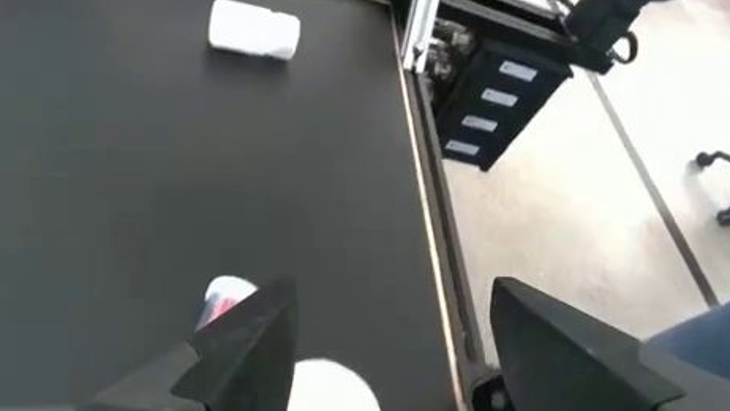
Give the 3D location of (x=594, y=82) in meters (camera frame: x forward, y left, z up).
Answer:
(2.526, -1.121, 0.598)

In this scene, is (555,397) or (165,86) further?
(165,86)

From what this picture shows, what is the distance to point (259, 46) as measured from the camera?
37.9 centimetres

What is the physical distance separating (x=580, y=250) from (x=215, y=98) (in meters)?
1.595

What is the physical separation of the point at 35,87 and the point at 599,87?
2649 mm

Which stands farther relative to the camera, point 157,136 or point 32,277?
point 157,136

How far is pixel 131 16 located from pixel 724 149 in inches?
119.01

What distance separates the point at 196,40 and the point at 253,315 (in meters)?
0.338

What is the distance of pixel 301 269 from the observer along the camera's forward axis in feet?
0.947

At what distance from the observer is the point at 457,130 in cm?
65.5

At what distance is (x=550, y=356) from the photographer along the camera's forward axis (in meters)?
0.080

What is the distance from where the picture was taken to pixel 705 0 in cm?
429.6

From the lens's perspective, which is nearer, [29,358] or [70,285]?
[29,358]

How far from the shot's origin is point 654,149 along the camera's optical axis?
2339mm

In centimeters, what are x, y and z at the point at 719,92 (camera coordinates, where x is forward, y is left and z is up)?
(311.5, -213.2, 67.9)

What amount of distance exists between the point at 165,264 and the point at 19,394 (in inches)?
3.26

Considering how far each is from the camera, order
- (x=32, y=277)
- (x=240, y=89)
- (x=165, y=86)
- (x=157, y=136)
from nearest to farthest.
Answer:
1. (x=32, y=277)
2. (x=157, y=136)
3. (x=165, y=86)
4. (x=240, y=89)

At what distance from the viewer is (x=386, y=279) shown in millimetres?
308

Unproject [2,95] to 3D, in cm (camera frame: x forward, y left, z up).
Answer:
(28.1, 20.5, 6.2)

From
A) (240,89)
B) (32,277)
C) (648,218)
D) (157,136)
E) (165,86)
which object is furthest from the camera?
(648,218)

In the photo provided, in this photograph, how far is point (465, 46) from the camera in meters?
0.577

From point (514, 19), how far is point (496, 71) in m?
0.058

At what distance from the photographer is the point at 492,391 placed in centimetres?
25.3
